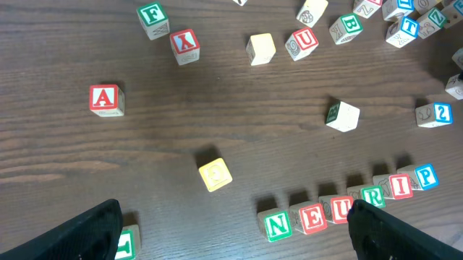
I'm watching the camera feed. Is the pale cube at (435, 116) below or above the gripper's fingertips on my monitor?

Above.

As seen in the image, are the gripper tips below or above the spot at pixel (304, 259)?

Above.

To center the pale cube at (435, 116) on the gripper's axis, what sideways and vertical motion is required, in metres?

Right by 0.295 metres, down by 0.059 metres.

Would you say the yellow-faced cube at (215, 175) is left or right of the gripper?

Left.

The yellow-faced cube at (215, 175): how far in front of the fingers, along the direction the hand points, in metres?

Approx. 0.148 metres.

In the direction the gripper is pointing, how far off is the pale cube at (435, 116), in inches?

Approx. 9.6 inches.

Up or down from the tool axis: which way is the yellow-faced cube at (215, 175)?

Down.

